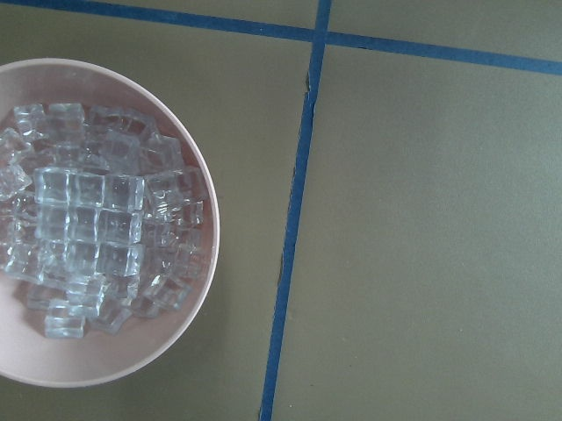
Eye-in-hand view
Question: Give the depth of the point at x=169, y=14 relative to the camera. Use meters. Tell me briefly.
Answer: Somewhere near 0.328 metres.

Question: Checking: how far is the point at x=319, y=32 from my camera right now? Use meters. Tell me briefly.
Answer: About 0.326 metres from the camera.

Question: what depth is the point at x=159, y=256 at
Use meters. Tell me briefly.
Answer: Looks like 0.293 metres.

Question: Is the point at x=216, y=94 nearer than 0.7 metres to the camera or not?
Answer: yes

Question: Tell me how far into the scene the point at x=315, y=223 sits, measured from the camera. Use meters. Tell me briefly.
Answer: 0.337 metres or so.

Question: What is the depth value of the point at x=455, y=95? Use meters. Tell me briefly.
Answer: About 0.327 metres.

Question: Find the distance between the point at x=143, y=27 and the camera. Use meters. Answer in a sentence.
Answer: The camera is 0.329 metres from the point at x=143, y=27.

